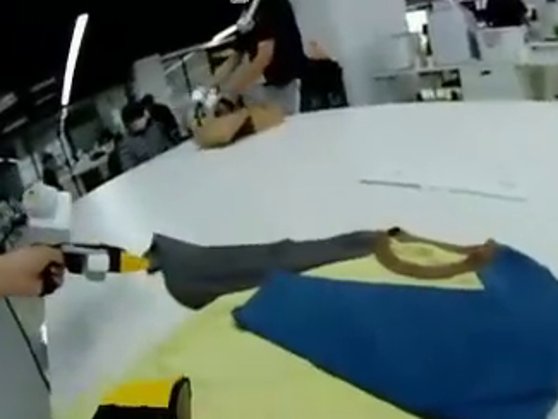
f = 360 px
In camera coordinates, point column 328, row 392 has a depth of 9.5in.
From the viewpoint of this photo, the grey sleeve located at column 254, row 261 is 18.2in away.
Out of the blue sleeve located at column 426, row 335 and the brown collar located at column 430, row 251, closest to the camera is the blue sleeve.
Point column 141, row 320 has a depth from the camera of 16.9in.
From the viewpoint of this photo, point column 442, row 375 is 8.2in away.
